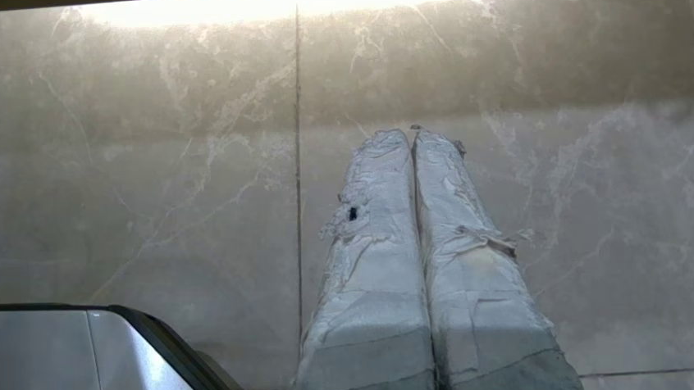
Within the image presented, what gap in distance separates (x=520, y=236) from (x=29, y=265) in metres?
0.634

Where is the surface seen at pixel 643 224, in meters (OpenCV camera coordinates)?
(0.365, 0.037, 0.636)

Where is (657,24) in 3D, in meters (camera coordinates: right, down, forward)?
(0.439, -0.242, 0.720)

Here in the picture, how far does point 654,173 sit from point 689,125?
8.6cm

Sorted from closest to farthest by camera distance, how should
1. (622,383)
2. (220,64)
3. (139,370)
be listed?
(139,370) < (622,383) < (220,64)

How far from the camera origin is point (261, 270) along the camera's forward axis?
2.213 feet

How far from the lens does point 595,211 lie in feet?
2.120

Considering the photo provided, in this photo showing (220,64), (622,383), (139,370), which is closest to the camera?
(139,370)

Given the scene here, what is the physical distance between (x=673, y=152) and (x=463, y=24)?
1.085 ft

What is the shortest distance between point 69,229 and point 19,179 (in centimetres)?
11.3

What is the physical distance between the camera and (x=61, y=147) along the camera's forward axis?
0.753 metres

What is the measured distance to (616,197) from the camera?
650mm

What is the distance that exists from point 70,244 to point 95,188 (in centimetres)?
8.1

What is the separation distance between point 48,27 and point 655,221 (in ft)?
2.982

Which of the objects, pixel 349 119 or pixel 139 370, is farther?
pixel 349 119

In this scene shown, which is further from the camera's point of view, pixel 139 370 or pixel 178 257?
pixel 178 257

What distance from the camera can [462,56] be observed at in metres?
0.739

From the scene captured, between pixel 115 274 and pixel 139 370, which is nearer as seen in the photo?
pixel 139 370

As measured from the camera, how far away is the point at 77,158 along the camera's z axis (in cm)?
74.5

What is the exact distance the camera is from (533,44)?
2.397 feet

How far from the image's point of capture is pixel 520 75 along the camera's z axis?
28.28 inches

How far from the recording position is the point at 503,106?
70.7 cm

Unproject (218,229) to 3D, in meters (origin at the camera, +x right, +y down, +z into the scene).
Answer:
(-0.167, 0.045, 0.697)
